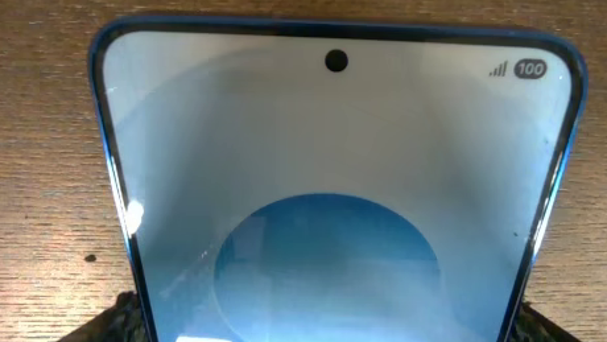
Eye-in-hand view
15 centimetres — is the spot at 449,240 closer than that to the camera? yes
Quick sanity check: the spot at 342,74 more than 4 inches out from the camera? no
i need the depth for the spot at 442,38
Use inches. 2.3 inches
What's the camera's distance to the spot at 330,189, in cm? 7.1 centimetres
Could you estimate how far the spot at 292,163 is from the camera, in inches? 2.7 inches
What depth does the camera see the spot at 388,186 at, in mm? 70 millimetres
